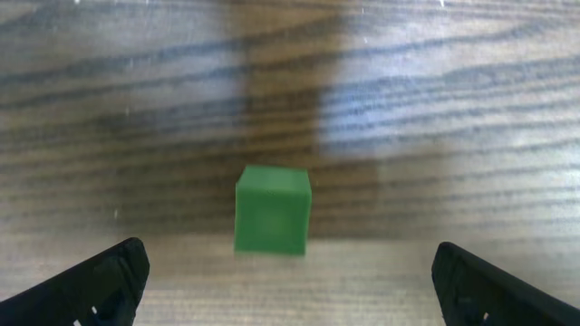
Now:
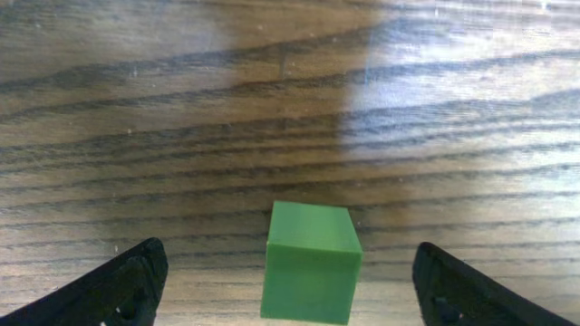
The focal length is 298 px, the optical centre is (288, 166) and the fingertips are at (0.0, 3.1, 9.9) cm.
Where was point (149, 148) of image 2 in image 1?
[143, 125]
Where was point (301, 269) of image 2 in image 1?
[264, 208]
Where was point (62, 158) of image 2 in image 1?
[72, 136]
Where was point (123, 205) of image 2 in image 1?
[122, 175]
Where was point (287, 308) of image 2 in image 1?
[256, 242]
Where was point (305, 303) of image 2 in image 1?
[269, 237]
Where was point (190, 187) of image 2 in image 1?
[177, 157]
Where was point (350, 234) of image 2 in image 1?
[304, 184]
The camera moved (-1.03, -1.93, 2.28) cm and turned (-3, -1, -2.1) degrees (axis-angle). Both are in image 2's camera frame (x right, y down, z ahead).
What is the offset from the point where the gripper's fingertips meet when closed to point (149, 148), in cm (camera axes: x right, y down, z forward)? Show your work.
Same point in image 1: (143, 125)
Lens distortion: small
Corrected for the turn = (143, 125) rotated by (3, 1, 2.1) degrees = (150, 104)
Parallax in y = 104 - 148 = -44 px
Pixels from centre = 104 - 166 = -62 px
Depth = (focal length * move down - pixels from centre * move ahead) / parallax = (298 * (-1.93) - (-62) * 2.28) / (-44) = (-575.14 - (-141.36)) / (-44) = -433.78 / (-44) = 9.9 cm
Right of the camera = (x - centre x) * depth / focal length = (149 - 288) * 9.9 / 298 = -4.6 cm
Down from the camera = (y - centre y) * depth / focal length = (148 - 166) * 9.9 / 298 = -0.6 cm
From the fingertips = (right, down, depth) - fingertips = (-4.6, -0.6, 9.9) - (0.0, 3.1, 9.9) = (-4.6, -3.7, 0.0) cm
Is that point where the fingertips would close? no
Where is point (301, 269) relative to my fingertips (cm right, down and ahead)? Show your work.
Same point in image 1: (264, 208)
Lens distortion: small
Corrected for the turn = (264, 208) rotated by (3, 1, 2.1) degrees = (268, 191)
Parallax in y = 191 - 269 = -78 px
Pixels from centre = 191 - 166 = 25 px
Depth = (focal length * move down - pixels from centre * move ahead) / parallax = (298 * (-1.93) - 25 * 2.28) / (-78) = (-575.14 - 57) / (-78) = -632.14 / (-78) = 8.1 cm
Right of the camera = (x - centre x) * depth / focal length = (301 - 288) * 8.1 / 298 = 0.4 cm
Down from the camera = (y - centre y) * depth / focal length = (269 - 166) * 8.1 / 298 = 2.8 cm
From the fingertips = (right, down, depth) - fingertips = (0.4, 2.8, 8.1) - (0.0, 3.1, 9.9) = (0.4, -0.3, -1.8) cm
Is that point where the fingertips would close? maybe
